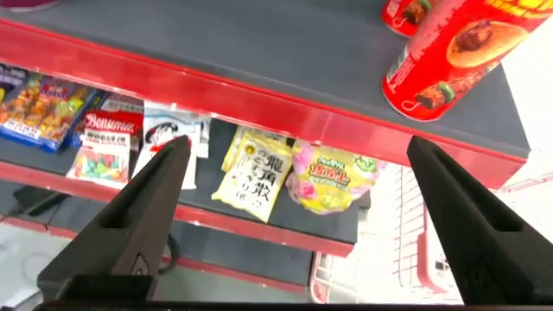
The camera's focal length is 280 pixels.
**How big is the yellow packet near [254, 178] along its longest side, in cm? Digits only.**
18.2

**Width across the yellow packet near [254, 178], please. Measure in cm. Digits only.**
11.9

**How far does the red can near [473, 29] lie from the point of view of this shot, in cm? Digits only.**
19.3

**What's the camera depth reading for the yellow packet near [254, 178], in cm? Digits only.**
63.7

